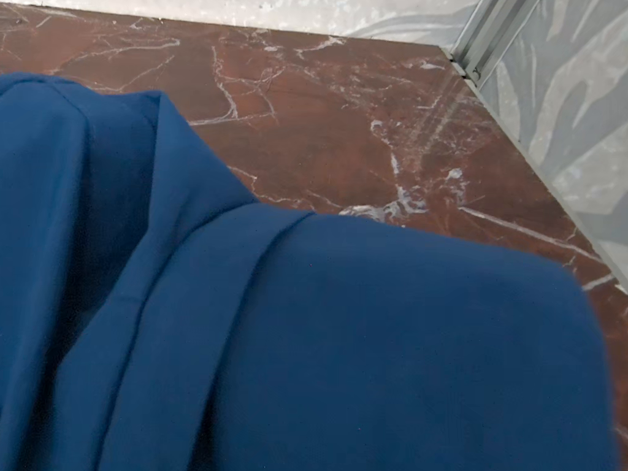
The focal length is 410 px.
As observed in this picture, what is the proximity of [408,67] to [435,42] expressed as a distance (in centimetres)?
10.9

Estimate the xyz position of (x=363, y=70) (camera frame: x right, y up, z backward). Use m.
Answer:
(0.039, 0.136, -0.384)

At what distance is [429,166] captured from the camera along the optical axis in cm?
32.6

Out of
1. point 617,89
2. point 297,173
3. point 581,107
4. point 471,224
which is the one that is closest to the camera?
point 297,173

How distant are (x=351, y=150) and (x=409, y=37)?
0.769 feet

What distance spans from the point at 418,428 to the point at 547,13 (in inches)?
17.46

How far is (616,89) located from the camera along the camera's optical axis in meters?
0.393

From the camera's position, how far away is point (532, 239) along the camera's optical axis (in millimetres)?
307

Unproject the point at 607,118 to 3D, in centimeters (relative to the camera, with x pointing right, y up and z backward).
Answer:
(21.7, 8.9, -39.9)

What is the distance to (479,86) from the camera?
0.505 meters

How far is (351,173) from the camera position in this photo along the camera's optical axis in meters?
0.296

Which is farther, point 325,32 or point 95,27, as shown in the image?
point 325,32

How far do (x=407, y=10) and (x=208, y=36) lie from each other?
0.714 feet

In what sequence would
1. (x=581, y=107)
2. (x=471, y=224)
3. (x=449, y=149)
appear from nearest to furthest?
(x=471, y=224) < (x=449, y=149) < (x=581, y=107)

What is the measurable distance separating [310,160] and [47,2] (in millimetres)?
307

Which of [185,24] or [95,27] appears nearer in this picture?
[95,27]

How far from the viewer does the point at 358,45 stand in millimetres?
411

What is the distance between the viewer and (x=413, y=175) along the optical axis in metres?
0.314

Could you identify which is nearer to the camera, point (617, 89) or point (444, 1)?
point (617, 89)

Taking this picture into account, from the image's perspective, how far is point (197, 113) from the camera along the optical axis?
285 mm

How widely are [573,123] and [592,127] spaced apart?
15mm

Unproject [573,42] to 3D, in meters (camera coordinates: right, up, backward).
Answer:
(0.209, 0.156, -0.421)

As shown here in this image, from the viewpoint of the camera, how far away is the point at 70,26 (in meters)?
0.304
